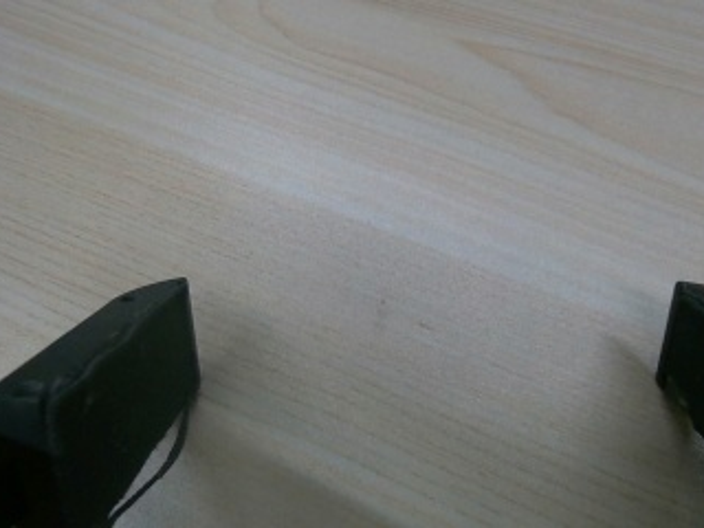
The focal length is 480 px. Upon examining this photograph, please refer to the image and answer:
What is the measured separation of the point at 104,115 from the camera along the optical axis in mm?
135

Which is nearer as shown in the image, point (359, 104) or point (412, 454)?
point (412, 454)

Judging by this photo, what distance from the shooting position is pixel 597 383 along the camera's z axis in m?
0.095

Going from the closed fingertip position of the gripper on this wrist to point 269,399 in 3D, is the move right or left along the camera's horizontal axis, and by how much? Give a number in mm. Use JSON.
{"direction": "left", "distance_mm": 33}

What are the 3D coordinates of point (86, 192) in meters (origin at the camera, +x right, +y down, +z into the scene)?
(-0.066, -0.018, 0.124)

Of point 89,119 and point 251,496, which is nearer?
point 251,496

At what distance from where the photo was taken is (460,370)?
9.8 centimetres

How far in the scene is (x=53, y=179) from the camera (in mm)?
126

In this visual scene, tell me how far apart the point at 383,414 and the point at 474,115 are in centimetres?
8.2

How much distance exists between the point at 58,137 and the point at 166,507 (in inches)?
3.91

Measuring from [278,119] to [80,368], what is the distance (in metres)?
0.089

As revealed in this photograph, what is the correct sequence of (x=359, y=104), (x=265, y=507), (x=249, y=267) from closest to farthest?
(x=265, y=507) → (x=249, y=267) → (x=359, y=104)

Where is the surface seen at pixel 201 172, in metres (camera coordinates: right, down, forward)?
(-0.038, -0.023, 0.124)

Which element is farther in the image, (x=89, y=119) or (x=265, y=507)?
(x=89, y=119)

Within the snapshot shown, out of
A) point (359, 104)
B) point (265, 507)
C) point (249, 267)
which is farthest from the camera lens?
point (359, 104)

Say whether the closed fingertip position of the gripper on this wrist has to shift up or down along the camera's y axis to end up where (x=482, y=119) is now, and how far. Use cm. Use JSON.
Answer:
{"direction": "up", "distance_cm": 4.5}

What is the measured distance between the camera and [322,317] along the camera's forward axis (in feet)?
0.344

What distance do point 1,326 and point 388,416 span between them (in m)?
0.086

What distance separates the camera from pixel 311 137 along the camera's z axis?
0.128 metres

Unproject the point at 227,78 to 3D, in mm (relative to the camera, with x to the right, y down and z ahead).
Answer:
(-35, -53, 139)

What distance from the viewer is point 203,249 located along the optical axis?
0.375ft

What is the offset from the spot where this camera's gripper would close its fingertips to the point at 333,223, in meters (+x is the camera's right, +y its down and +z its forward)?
(-0.021, -0.016, 0.004)

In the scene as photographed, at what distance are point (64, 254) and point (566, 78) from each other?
13.9cm

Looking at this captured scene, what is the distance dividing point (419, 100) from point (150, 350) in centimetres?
9.6

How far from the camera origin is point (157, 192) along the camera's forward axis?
122 millimetres

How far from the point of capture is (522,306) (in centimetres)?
10.3

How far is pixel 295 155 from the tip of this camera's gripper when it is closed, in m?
0.048
